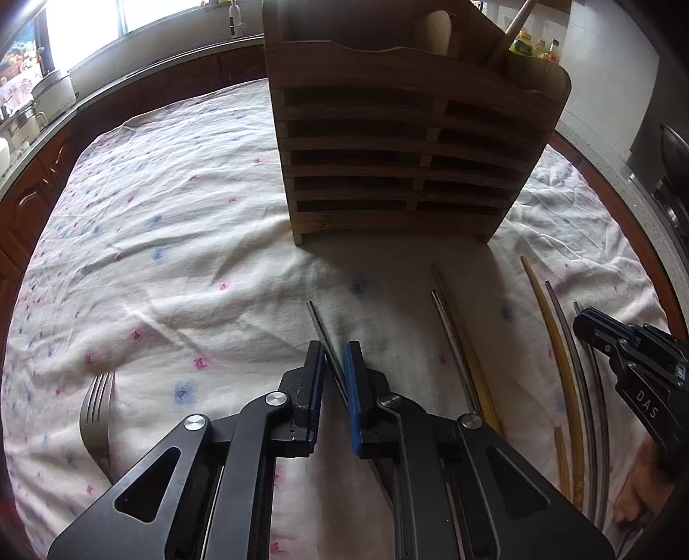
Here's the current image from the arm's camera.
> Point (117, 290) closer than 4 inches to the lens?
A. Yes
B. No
B
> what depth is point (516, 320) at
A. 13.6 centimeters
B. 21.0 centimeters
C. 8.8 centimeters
A
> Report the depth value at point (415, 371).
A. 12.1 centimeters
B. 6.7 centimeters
A
